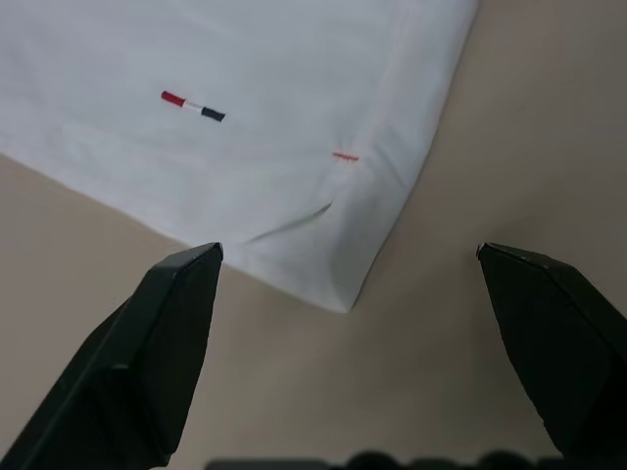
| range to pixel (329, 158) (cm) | 12 |
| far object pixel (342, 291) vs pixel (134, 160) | pixel (134, 160) |
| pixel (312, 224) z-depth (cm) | 12 |
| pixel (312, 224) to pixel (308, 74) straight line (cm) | 5 |
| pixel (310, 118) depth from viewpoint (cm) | 12 |
